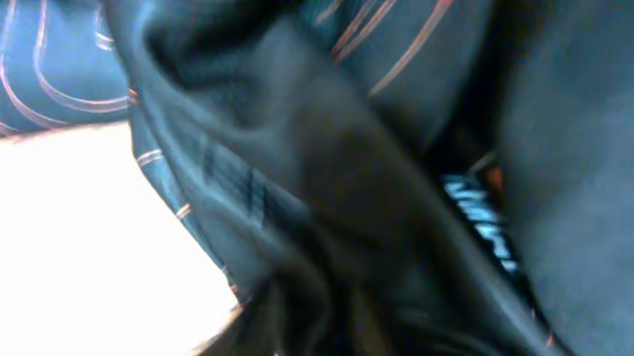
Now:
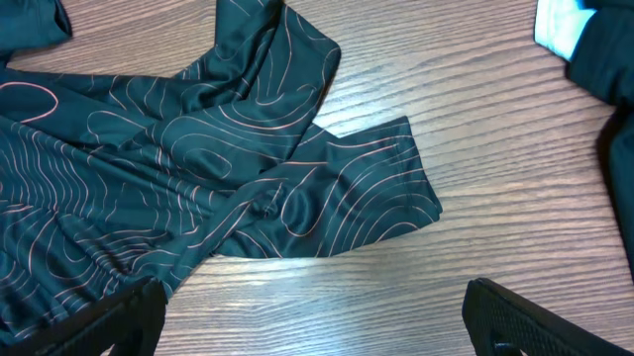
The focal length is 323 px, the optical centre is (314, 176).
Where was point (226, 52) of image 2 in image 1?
out of view
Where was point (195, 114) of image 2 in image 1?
out of view
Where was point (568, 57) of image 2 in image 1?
out of view
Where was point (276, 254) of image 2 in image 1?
out of view
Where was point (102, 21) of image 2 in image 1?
out of view
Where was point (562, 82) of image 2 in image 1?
out of view
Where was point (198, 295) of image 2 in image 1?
out of view
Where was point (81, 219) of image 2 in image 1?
out of view
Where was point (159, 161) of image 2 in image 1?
out of view
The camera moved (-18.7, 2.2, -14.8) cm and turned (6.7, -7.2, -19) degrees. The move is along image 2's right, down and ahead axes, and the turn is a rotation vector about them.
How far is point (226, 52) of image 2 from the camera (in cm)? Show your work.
Match in image 1: out of view, so can't triangulate
Depth by eye: about 29.1 cm
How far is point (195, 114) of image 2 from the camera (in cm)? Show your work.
Match in image 1: out of view, so can't triangulate
Depth by eye: about 28.6 cm
